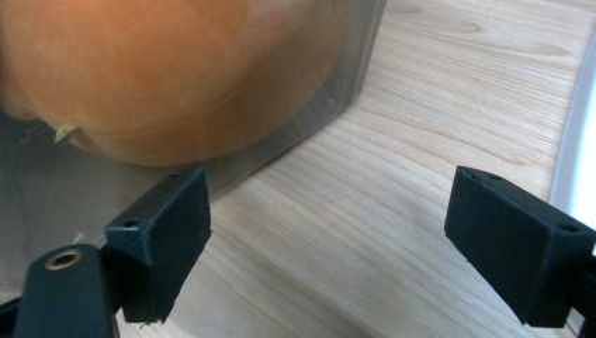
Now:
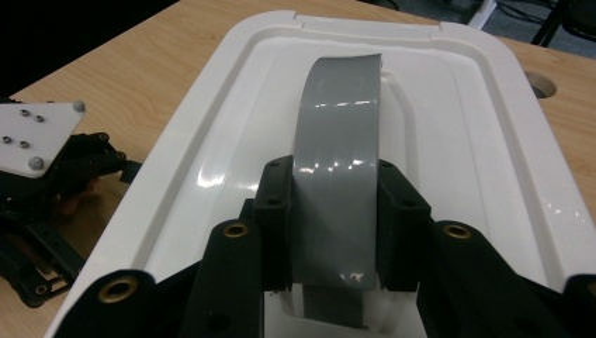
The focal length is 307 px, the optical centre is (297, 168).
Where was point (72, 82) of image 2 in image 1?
out of view
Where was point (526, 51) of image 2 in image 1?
out of view
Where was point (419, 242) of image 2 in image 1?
on the gripper
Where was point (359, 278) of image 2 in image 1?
out of view
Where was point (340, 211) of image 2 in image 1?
out of view
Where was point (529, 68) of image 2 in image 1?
out of view
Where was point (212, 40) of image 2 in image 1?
out of view
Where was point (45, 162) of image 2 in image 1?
out of view
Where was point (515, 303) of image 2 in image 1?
on the gripper
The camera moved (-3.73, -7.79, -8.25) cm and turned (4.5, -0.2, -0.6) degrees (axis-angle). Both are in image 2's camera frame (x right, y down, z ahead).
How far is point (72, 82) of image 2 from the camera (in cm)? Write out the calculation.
Match in image 1: out of view, so can't triangulate
Depth: about 41.3 cm
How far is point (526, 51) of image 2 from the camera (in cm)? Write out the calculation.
Match in image 1: out of view, so can't triangulate
Depth: about 39.1 cm
